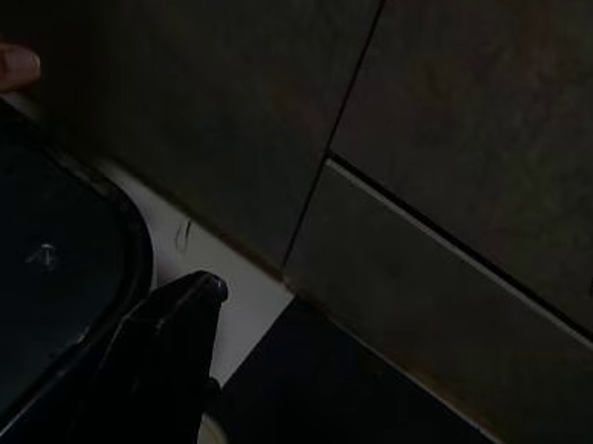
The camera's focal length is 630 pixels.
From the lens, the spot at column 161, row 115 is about 59.8 centimeters away.
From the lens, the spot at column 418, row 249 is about 50.4 centimeters away.
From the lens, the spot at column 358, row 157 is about 46.0 centimeters away.
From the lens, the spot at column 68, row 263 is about 33.9 centimeters away.
